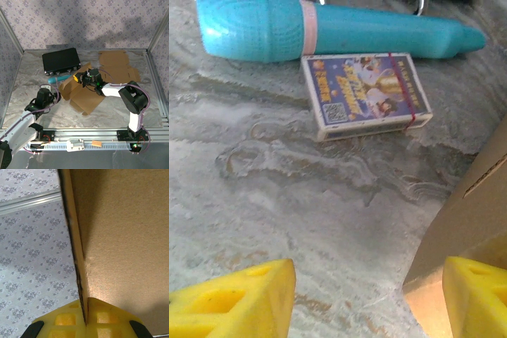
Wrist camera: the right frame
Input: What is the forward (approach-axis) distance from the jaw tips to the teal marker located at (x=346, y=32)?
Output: 150 mm
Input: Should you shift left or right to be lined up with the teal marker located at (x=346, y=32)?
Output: left
